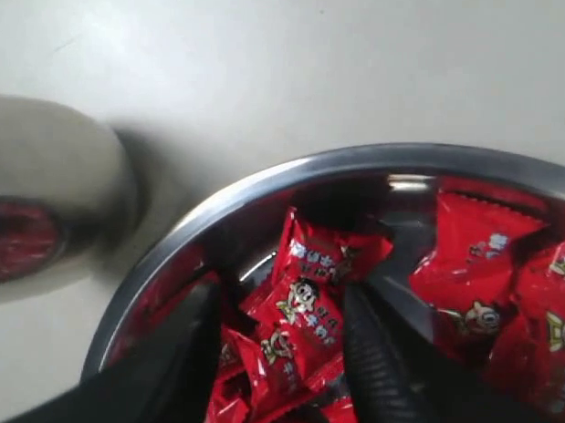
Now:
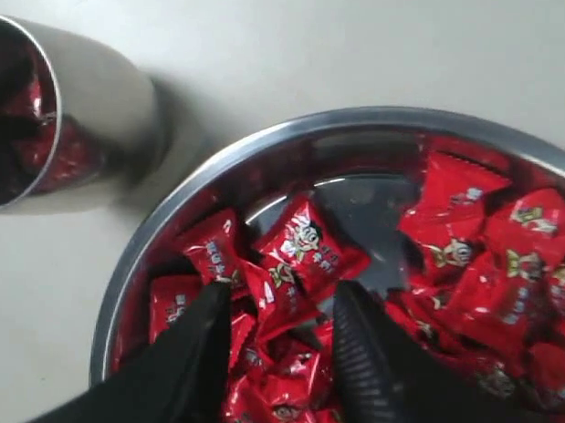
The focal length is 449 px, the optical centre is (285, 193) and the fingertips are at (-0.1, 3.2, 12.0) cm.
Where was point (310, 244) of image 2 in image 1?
[304, 304]
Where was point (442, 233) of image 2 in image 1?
[461, 294]
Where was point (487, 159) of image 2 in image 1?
[513, 198]
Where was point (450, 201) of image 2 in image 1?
[469, 253]
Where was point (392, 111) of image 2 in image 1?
[394, 149]
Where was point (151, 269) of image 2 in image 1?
[130, 345]
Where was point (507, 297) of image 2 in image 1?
[550, 379]
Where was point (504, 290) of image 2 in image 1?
[546, 369]
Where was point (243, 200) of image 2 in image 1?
[230, 259]
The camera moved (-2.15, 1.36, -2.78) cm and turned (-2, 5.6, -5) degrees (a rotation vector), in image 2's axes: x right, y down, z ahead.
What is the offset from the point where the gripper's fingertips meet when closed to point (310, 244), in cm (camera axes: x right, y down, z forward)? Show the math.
Match in image 1: (304, 304)
Lens distortion: small
Without the rotation = (304, 304) rotated by (2, -5.6, 5) degrees = (251, 287)
Parallax in x = 251 - 310 = -59 px
Pixels from centre = 251 - 285 = -34 px
Depth = (focal length * move right - pixels from centre * move ahead) / parallax = (449 * (-2.15) - (-34) * (-2.78)) / (-59) = (-965.35 - 94.52) / (-59) = -1059.87 / (-59) = 18.0 cm
Right of the camera = (x - centre x) * depth / focal length = (310 - 285) * 18.0 / 449 = 1.0 cm
Down from the camera = (y - centre y) * depth / focal length = (244 - 193) * 18.0 / 449 = 2.0 cm
Offset = (right, down, depth) - fingertips = (1.0, 2.0, 18.0) - (-0.1, 3.2, 12.0) = (1.1, -1.2, 6.0) cm
Between the fingers? no
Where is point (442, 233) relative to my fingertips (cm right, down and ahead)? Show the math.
Match in image 1: (461, 294)
Lens distortion: small
Without the rotation = (461, 294) rotated by (2, -5.6, 5) degrees = (403, 287)
Parallax in y = 287 - 233 = 54 px
Pixels from centre = 287 - 193 = 94 px
Depth = (focal length * move down - pixels from centre * move ahead) / parallax = (449 * 1.36 - 94 * (-2.78)) / 54 = (610.64 - (-261.32)) / 54 = 871.96 / 54 = 16.1 cm
Right of the camera = (x - centre x) * depth / focal length = (442 - 285) * 16.1 / 449 = 5.6 cm
Down from the camera = (y - centre y) * depth / focal length = (233 - 193) * 16.1 / 449 = 1.4 cm
Offset = (right, down, depth) - fingertips = (5.6, 1.4, 16.1) - (-0.1, 3.2, 12.0) = (5.7, -1.8, 4.1) cm
Between the fingers? no
